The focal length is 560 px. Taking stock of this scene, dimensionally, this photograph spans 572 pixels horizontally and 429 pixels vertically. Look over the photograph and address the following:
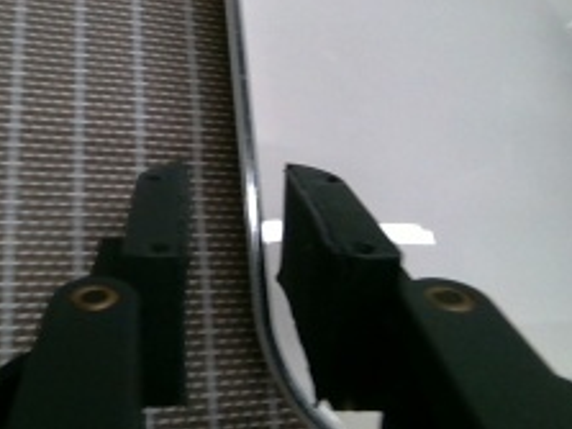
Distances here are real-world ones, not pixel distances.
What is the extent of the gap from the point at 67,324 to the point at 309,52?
10.0 cm

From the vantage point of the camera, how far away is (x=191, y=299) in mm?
114

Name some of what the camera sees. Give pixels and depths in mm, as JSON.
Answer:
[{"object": "tray", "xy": [437, 129], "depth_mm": 145}]

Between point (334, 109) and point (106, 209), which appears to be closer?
point (106, 209)

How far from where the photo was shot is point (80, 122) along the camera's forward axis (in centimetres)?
11.1

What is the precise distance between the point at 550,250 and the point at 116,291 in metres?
0.119

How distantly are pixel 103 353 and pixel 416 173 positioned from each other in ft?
0.345

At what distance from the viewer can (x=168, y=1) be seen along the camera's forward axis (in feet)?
0.420

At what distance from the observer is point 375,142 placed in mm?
143

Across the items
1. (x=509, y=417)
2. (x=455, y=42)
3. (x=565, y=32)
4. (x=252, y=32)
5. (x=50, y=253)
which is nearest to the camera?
(x=509, y=417)

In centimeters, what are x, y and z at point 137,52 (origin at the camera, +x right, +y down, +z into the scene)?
(-3.4, -3.7, 12.1)

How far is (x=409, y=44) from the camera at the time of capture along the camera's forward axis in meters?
0.151

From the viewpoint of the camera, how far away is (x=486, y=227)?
5.73 inches

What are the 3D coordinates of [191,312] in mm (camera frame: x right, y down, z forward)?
(-20, 20, 113)

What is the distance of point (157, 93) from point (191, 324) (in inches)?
2.01

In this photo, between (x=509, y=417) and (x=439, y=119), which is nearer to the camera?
(x=509, y=417)

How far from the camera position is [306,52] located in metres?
0.141

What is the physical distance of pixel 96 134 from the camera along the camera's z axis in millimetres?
112
